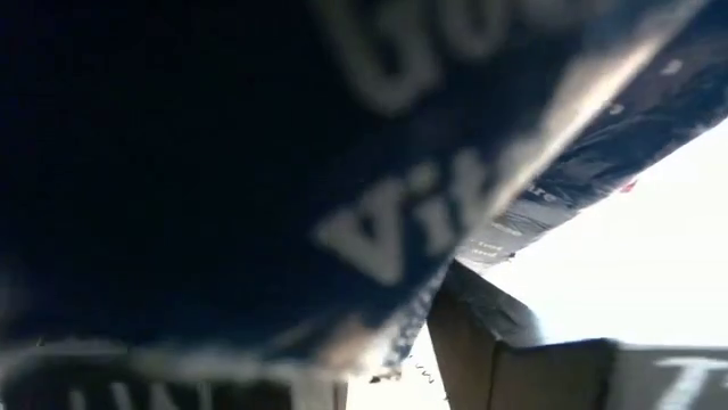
### What is the depth value of the spot at pixel 634,284? Tell me briefly.
That's 25.7 centimeters.

### need distance the spot at pixel 275,378 to the spot at pixel 686,169
Tell me briefly.
They're about 44.2 centimeters apart.

### For this image, determine the depth of the spot at pixel 456,314. Tell me briefly.
It's about 7.5 centimeters away.

### Would you say the spot at pixel 618,280 sits under 20 centimeters away from the camera? (yes/no)
No.

### How far off is the spot at pixel 700,252 from whoever took this picture? Tell me briefly.
I'd estimate 27.3 centimeters.

### the depth at the spot at pixel 686,169? Tell me briefly.
34.4 centimeters or so.

